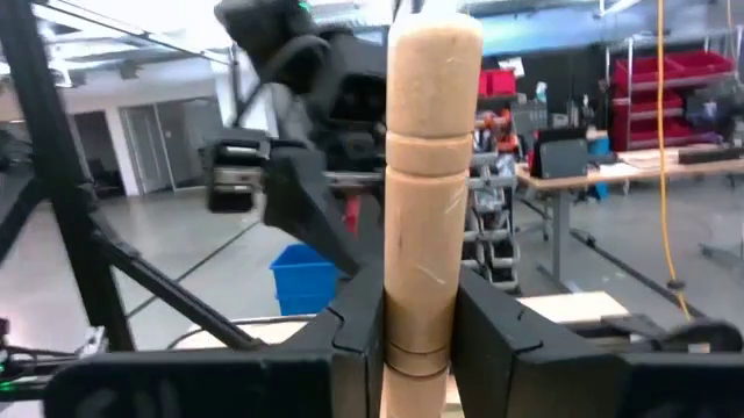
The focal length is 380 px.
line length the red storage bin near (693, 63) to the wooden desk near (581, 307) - 5.287 m.
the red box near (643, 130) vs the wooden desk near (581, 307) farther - The red box.
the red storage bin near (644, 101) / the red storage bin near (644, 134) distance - 0.391 m.
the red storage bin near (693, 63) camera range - 4.252 m.
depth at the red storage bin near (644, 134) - 4.250 m.
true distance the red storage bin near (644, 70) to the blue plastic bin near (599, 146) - 1.140 m.
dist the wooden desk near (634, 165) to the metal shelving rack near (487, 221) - 0.853 m.
